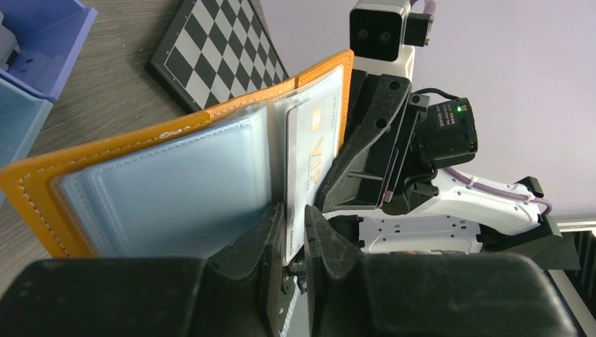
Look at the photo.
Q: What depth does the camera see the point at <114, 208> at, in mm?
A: 88 mm
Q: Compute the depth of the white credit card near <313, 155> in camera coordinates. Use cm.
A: 15.7 cm
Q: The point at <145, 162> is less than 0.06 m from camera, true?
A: no
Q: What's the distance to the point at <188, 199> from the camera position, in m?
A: 0.103 m
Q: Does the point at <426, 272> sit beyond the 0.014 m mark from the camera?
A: yes
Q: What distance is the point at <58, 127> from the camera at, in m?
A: 0.236 m
